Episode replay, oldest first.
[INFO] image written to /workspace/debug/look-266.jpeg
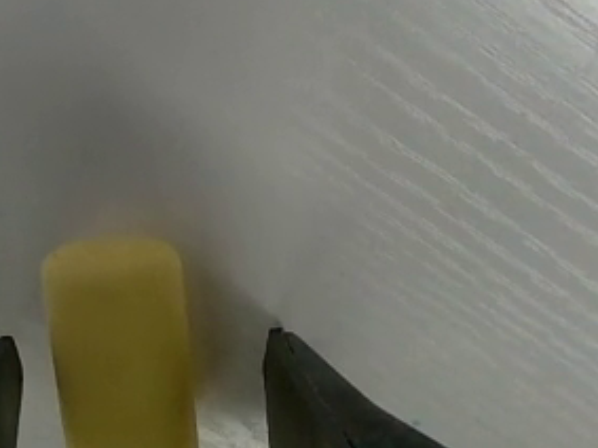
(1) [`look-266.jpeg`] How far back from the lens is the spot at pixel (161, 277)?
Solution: about 5.4 inches
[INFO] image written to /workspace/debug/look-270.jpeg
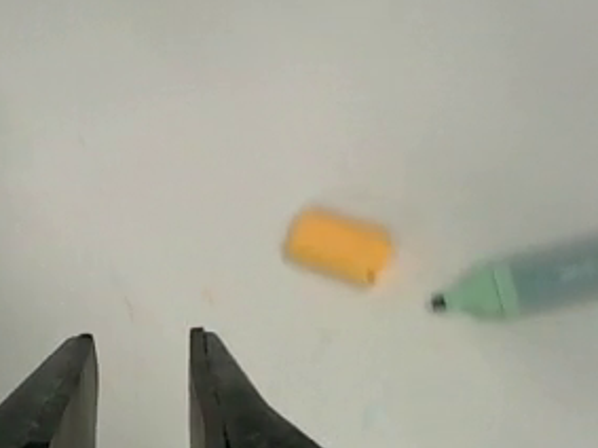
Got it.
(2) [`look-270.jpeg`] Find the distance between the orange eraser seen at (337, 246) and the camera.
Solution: about 13.8 inches
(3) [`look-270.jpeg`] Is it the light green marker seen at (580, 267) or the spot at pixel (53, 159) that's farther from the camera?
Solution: the spot at pixel (53, 159)
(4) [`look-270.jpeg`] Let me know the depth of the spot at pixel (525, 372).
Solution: about 12.9 inches
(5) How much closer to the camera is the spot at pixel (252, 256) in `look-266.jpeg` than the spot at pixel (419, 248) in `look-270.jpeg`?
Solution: 8.2 inches
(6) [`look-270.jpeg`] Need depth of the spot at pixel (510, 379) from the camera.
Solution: about 12.9 inches
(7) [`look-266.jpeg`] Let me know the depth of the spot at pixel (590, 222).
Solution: about 5.7 inches
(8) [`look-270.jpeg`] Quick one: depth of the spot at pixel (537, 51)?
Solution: about 14.4 inches
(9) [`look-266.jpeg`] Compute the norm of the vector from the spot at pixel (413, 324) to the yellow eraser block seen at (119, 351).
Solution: about 2.0 inches
